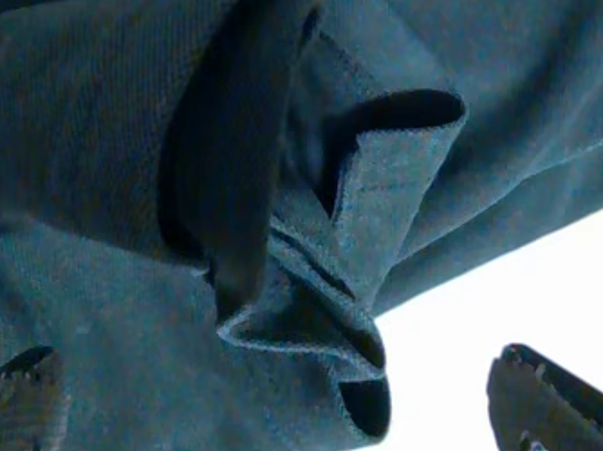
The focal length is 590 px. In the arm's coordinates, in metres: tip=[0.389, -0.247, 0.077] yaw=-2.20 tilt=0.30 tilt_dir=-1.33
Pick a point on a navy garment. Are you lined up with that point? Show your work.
Navy garment: pixel (266, 74)
Where the gripper would land: (253, 308)
Error right in the picture ≈ 0.000 m
Error up in the picture ≈ 0.048 m
Picture right, in the arm's axes = (cos(yaw), sin(yaw)) = (cos(-2.20), sin(-2.20)) = (-0.589, -0.808)
Picture up, in the arm's axes = (-sin(yaw), cos(yaw)) = (0.808, -0.589)
Move = error right · picture right + error up · picture up = 0.000 · (-0.589, -0.808) + 0.048 · (0.808, -0.589) = (0.039, -0.028) m
New position = tip + move = (0.389, -0.247) + (0.039, -0.028) = (0.428, -0.275) m
Length of the move = √(0.039² + (-0.028)²) = 0.048 m
Lined up (within 0.02 m)? 0.048 ≥ 0.02, so no
